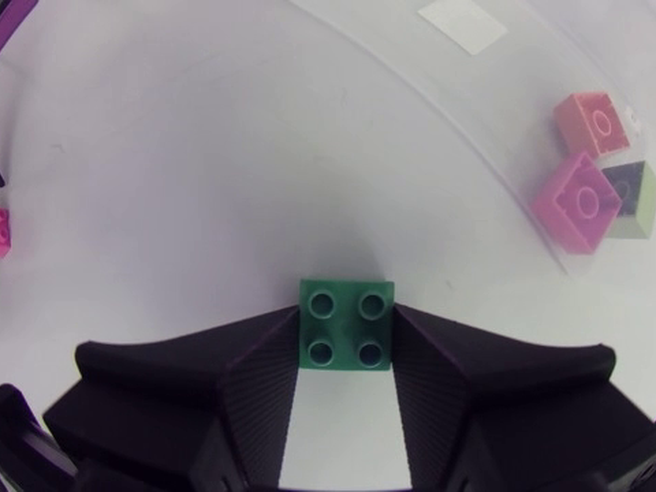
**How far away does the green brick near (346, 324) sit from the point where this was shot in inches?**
4.2

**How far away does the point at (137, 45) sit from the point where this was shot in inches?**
5.3

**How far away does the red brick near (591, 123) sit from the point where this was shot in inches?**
3.6

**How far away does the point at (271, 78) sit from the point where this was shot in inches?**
5.0

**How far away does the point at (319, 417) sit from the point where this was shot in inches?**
4.6

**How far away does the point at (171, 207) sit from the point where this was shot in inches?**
4.9

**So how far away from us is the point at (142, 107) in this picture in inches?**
5.1

